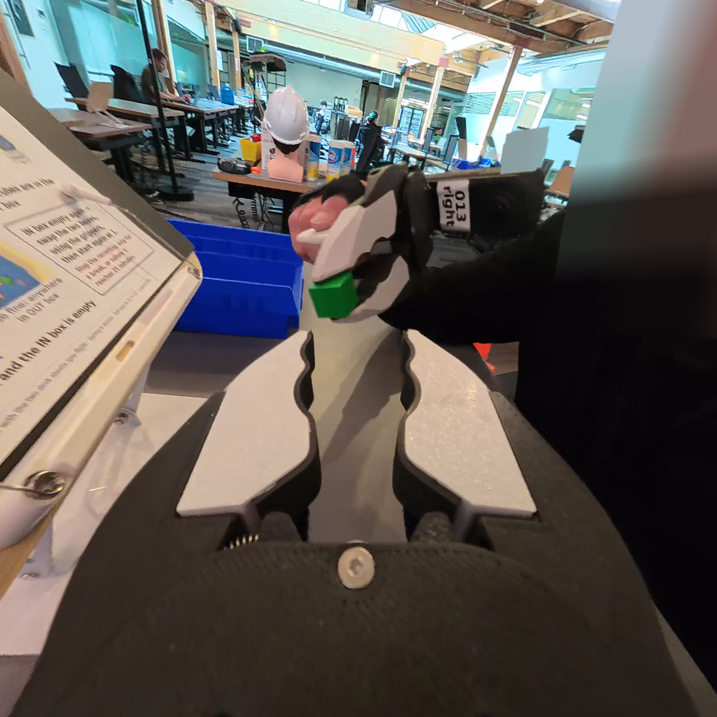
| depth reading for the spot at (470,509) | 61 mm |
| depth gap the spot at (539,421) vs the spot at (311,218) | 214 mm |
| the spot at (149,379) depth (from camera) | 385 mm |
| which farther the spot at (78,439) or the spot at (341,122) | the spot at (341,122) |
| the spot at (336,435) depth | 367 mm |
